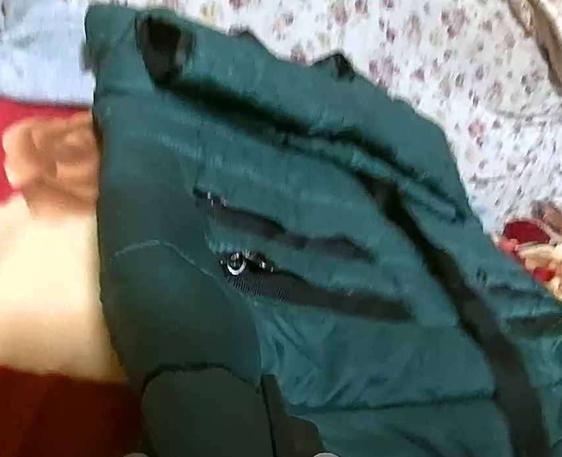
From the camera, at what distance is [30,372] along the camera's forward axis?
0.116m

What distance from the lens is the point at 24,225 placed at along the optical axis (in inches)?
6.29

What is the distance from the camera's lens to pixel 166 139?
21.5cm

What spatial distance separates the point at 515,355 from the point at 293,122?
225 millimetres

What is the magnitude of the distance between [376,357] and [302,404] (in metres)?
0.041

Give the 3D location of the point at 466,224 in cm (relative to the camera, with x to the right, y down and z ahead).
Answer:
(21.9, -1.1, 44.2)

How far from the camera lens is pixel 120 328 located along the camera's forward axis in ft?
0.367

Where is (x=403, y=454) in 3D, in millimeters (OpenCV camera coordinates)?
(51, 86, 137)

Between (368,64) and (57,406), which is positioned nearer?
(57,406)

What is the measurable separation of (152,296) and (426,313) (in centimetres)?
15.3

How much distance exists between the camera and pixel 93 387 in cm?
12.2

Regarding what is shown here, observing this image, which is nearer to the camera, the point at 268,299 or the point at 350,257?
the point at 268,299

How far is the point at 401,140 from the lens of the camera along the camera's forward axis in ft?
1.335

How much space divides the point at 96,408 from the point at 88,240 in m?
0.082

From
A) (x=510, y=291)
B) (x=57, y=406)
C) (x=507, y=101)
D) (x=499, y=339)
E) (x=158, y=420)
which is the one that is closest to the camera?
(x=158, y=420)

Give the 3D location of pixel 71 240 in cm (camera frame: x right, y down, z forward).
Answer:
(-9.5, 0.3, 16.7)

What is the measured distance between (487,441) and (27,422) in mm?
198

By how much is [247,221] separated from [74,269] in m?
0.084

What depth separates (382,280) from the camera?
0.210 meters

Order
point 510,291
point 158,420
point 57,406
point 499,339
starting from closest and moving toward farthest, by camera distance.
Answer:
point 158,420
point 57,406
point 499,339
point 510,291

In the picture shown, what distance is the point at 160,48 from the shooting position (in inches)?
10.85

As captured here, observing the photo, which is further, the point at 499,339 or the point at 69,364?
the point at 499,339

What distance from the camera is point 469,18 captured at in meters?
0.659
